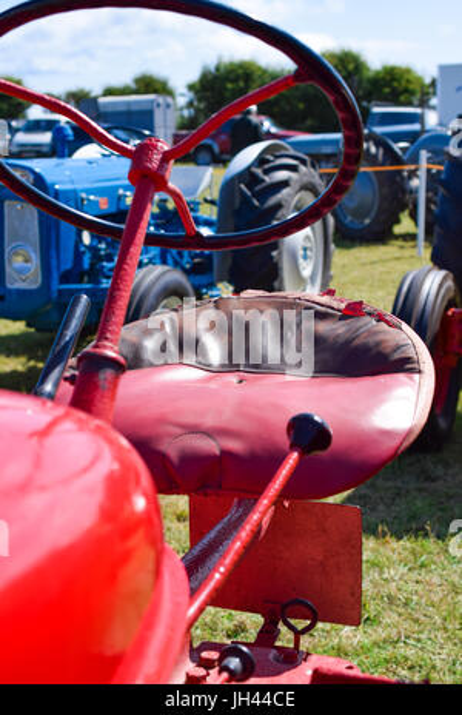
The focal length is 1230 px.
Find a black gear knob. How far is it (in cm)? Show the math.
Position in the image: (308, 433)
Edges: (287, 426), (330, 443)
Span in pixels = √((330 − 287)² + (443 − 426)²) = 46 px
Actual span ≈ 4.8 cm
Depth = focal length × actual span ÷ span in pixels = 1230 × 4.8 ÷ 46 = 128.3 cm
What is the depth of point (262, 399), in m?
1.40
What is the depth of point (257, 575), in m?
1.50
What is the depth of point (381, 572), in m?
1.94
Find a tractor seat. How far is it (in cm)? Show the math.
Position in the image: (265, 390)
Edges: (62, 396), (431, 381)
Span in pixels = √((431 − 62)² + (396 − 381)²) = 369 px
Actual span ≈ 42.8 cm
Depth = focal length × actual span ÷ span in pixels = 1230 × 42.8 ÷ 369 = 142.7 cm
